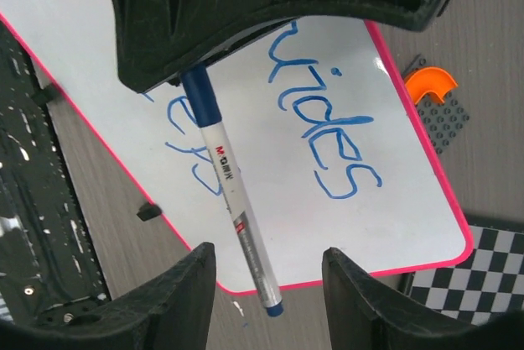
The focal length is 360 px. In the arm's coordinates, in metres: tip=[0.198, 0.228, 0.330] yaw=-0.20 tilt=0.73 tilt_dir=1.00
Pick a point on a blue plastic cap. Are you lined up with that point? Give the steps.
Blue plastic cap: at (276, 310)
Spot straight below the gripper: (254, 235)
Error right in the image: about 0.011 m
Error up in the image: about -0.040 m
Image right, in the arm's axes = (cos(yaw), sin(yaw)) = (cos(-0.20), sin(-0.20)) = (0.980, -0.199)
Image up, in the arm's axes = (-sin(yaw), cos(yaw)) = (0.199, 0.980)
Move = error right * image right + error up * image up = 0.011 * (0.980, -0.199) + (-0.040) * (0.199, 0.980) = (0.003, -0.041) m
Target = tip + move = (0.198, 0.228) + (0.003, -0.041) = (0.201, 0.187) m
Length of the move = sqrt(0.003^2 + (-0.041)^2) = 0.041 m
Lined up (within 0.02 m)? 0.041 >= 0.02, so no
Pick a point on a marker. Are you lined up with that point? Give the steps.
Marker: at (194, 78)
Spot straight below the gripper: (254, 235)
Error right in the image: about -0.025 m
Error up in the image: about 0.067 m
Image right, in the arm's axes = (cos(yaw), sin(yaw)) = (cos(-0.20), sin(-0.20)) = (0.980, -0.199)
Image up, in the arm's axes = (-sin(yaw), cos(yaw)) = (0.199, 0.980)
Move = error right * image right + error up * image up = -0.025 * (0.980, -0.199) + 0.067 * (0.199, 0.980) = (-0.011, 0.071) m
Target = tip + move = (0.198, 0.228) + (-0.011, 0.071) = (0.187, 0.299) m
Length of the move = sqrt((-0.011)^2 + 0.071^2) = 0.072 m
Lined up (within 0.02 m)? 0.072 >= 0.02, so no
